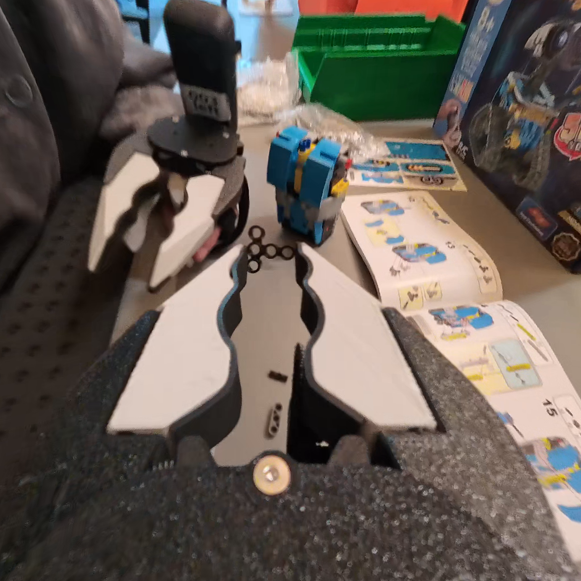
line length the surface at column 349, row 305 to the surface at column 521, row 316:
0.28 m
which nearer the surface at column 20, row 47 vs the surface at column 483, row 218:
The surface at column 20, row 47
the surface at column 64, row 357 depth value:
0.24 m
